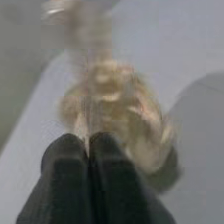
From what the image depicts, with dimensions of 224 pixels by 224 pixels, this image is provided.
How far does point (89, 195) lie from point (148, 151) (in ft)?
0.44

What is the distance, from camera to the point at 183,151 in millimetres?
217

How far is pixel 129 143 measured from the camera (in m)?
0.18

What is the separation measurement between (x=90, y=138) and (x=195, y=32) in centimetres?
25.6

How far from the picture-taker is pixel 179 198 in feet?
0.63

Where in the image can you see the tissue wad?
(115, 105)

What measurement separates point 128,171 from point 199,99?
0.615 feet

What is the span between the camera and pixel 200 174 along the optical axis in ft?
0.63

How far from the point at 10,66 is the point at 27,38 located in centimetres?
11.6

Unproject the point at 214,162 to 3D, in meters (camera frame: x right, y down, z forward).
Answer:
(0.061, 0.031, 0.192)

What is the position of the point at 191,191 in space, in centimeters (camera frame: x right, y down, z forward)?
(4.7, 4.8, 18.8)

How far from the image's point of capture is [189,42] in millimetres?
320

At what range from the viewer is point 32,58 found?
89.2 centimetres

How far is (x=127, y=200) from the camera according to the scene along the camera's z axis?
6.3 centimetres
